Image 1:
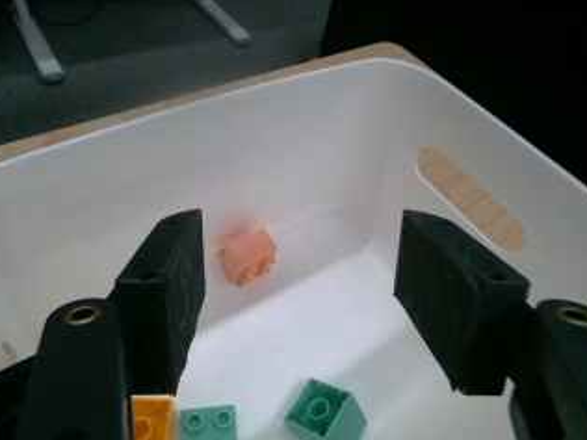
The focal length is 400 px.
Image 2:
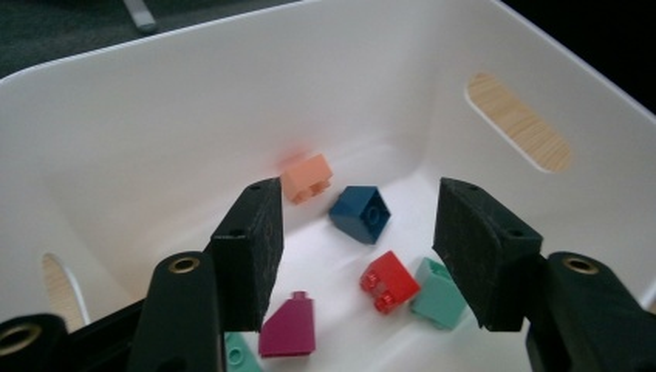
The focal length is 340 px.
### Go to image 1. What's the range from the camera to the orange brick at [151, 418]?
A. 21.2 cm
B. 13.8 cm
A

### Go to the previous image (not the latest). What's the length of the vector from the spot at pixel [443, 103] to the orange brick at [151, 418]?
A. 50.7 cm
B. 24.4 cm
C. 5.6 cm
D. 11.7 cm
B

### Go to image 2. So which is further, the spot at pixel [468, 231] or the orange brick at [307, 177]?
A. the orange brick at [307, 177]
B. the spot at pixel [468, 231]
A

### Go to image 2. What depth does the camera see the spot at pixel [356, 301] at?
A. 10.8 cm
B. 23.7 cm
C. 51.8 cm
B

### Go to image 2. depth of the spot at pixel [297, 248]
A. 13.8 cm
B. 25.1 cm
B

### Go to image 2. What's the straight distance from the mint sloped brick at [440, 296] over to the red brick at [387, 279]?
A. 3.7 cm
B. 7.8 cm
A

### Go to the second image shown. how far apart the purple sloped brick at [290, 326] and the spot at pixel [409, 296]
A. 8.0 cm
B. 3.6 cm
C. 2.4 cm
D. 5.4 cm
A

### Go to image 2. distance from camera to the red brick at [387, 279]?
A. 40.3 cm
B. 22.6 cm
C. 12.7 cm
B

